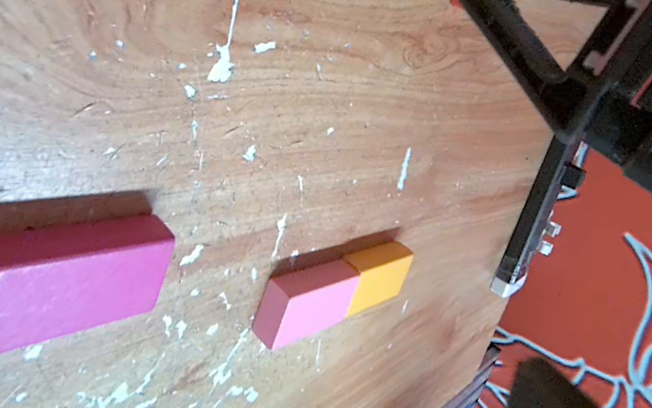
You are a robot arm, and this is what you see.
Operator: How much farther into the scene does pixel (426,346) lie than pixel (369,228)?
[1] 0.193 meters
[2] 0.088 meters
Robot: 1
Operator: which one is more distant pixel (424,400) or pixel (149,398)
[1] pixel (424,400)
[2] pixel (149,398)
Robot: 1
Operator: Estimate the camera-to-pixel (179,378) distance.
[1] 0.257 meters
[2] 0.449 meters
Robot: 1
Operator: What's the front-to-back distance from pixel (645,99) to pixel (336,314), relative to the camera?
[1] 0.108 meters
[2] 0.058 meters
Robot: 1
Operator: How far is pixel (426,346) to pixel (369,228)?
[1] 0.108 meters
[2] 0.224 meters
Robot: 2
